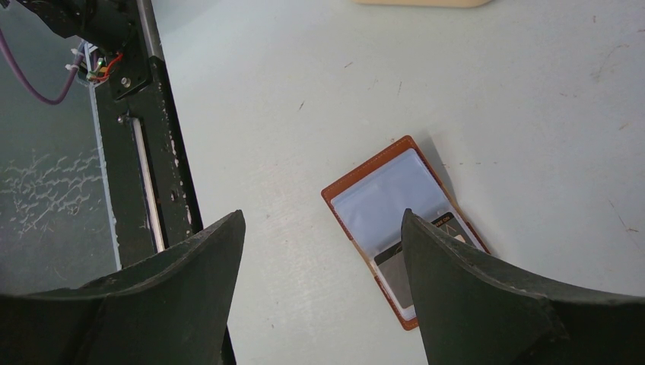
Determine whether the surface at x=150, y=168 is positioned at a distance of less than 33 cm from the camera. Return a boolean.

False

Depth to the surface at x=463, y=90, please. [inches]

12.9 in.

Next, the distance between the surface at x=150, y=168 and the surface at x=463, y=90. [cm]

40.1 cm.

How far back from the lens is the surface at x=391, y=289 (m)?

0.307 m.

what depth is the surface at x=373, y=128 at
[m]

0.353 m.

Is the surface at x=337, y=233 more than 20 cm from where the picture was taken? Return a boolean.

True

